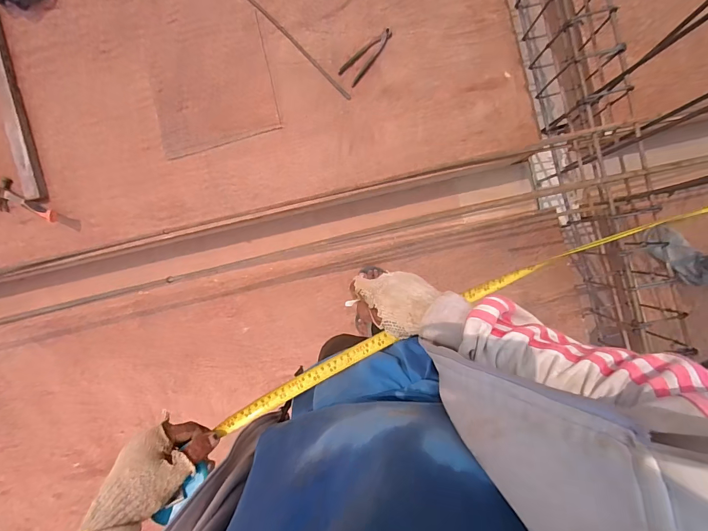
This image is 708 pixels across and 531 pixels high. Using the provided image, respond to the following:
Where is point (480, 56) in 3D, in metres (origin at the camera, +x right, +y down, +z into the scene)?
(0.449, -0.743, 1.308)

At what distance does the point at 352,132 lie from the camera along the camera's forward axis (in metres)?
1.335

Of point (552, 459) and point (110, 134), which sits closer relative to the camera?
point (552, 459)

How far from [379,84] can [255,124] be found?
1.558 feet

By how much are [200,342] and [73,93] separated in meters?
1.065

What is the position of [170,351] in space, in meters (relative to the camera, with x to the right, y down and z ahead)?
(-0.716, 0.336, 1.431)

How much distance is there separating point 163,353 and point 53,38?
1.270 meters

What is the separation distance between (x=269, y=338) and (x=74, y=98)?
1176 mm

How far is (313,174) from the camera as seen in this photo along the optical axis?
1.358 metres

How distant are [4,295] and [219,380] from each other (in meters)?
1.099

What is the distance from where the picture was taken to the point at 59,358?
4.801 feet

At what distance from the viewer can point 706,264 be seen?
1.132 meters

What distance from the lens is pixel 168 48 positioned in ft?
4.463

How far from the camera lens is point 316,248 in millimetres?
1356

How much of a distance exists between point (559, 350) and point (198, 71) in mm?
1503

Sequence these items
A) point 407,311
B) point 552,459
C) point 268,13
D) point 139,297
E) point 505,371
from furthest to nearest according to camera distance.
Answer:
point 139,297, point 268,13, point 407,311, point 505,371, point 552,459

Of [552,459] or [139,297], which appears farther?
[139,297]

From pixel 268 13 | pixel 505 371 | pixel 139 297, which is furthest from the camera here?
pixel 139 297

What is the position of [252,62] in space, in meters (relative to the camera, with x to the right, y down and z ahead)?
(-0.372, -0.743, 1.345)

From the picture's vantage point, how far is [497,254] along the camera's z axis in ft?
4.219

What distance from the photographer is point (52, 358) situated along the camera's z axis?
4.824 ft

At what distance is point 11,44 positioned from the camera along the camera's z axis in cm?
139.0

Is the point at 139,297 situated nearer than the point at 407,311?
No
